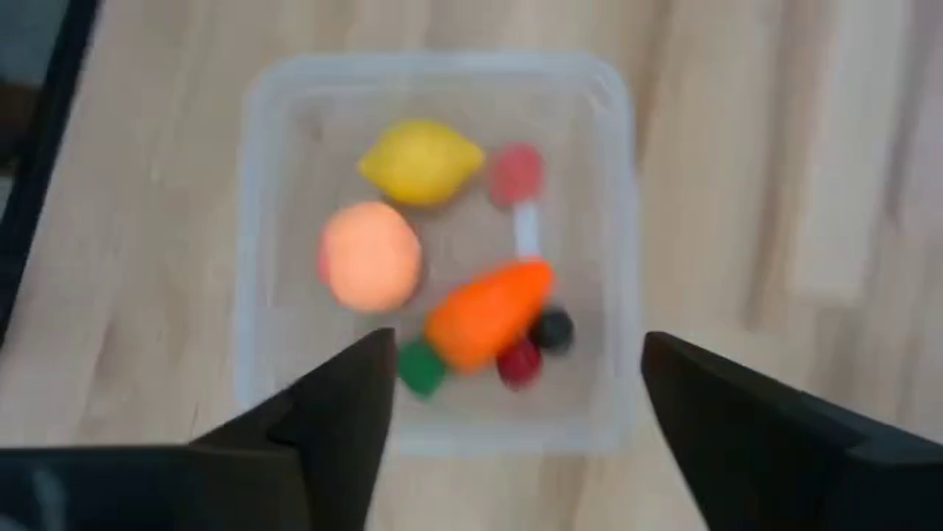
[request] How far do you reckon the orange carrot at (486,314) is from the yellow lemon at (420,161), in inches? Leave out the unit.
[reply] 3.1
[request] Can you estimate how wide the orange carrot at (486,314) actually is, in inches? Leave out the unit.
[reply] 1.3
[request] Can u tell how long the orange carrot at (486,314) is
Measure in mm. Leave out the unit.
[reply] 70
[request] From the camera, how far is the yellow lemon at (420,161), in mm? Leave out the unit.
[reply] 229
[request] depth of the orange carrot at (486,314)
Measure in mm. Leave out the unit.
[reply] 227
